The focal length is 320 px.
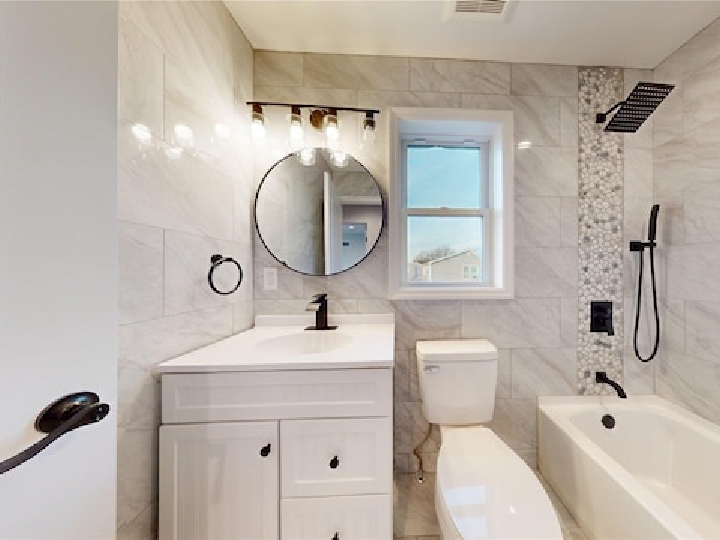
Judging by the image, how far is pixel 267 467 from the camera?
1.10 meters

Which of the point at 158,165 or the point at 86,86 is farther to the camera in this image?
the point at 158,165

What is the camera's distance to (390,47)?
1.66 meters

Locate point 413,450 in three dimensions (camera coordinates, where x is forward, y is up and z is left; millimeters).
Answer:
(1705, -980, -310)

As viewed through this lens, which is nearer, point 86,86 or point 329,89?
point 86,86

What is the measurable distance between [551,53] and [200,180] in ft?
6.01

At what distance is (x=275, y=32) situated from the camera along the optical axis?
5.39 ft

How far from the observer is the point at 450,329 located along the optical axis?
67.3 inches

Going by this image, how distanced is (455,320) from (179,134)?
4.80ft

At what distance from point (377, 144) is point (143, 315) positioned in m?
1.30

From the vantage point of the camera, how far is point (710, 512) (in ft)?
3.89

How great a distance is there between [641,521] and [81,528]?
1466 mm

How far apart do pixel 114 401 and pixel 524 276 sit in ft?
5.63

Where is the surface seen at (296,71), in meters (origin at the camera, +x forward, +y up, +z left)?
(1.77, 1.06, 0.31)

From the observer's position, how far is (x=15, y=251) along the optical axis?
1.58 feet

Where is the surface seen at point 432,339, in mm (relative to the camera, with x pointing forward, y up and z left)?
(1709, -382, -420)

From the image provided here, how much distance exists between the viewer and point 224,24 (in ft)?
4.98

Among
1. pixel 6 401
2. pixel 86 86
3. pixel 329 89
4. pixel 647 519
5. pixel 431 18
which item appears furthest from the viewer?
pixel 329 89

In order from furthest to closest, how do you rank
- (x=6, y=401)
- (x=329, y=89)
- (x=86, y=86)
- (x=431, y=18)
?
(x=329, y=89), (x=431, y=18), (x=86, y=86), (x=6, y=401)

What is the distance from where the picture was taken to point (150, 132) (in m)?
1.10

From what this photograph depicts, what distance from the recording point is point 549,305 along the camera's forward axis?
5.42 ft

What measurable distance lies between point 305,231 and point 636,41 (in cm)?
196

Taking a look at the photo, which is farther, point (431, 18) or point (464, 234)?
point (464, 234)
